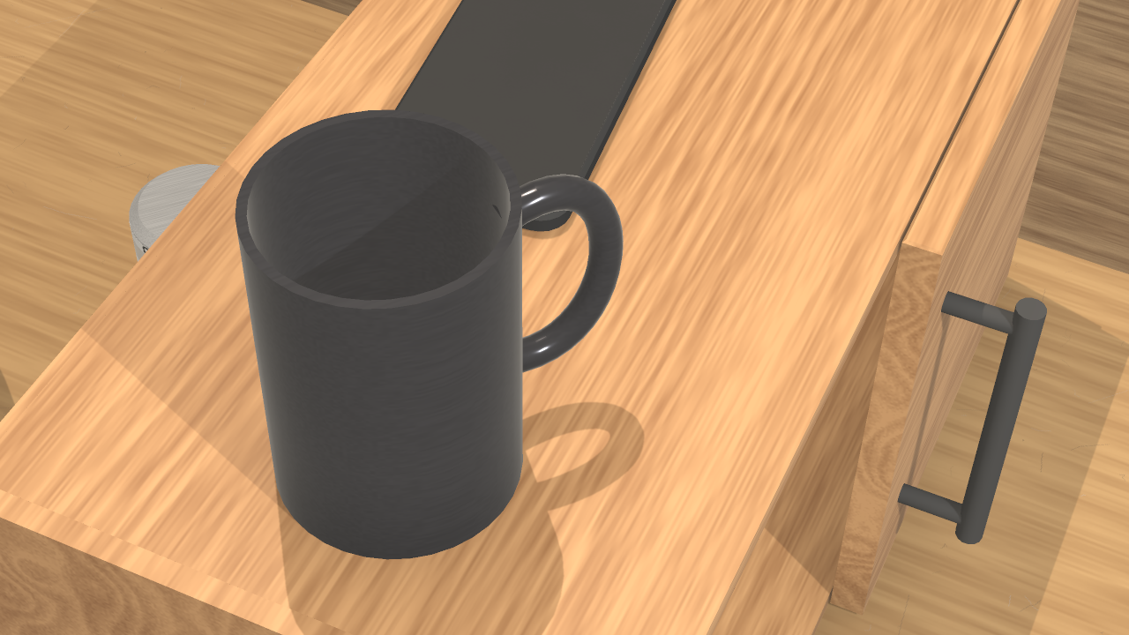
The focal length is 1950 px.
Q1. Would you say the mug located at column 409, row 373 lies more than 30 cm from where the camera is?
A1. yep

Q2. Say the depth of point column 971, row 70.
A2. 70.8 cm

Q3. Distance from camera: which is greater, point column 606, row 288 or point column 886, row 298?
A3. point column 886, row 298

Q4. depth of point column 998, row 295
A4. 92.1 cm

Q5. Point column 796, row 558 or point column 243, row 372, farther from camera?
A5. point column 796, row 558

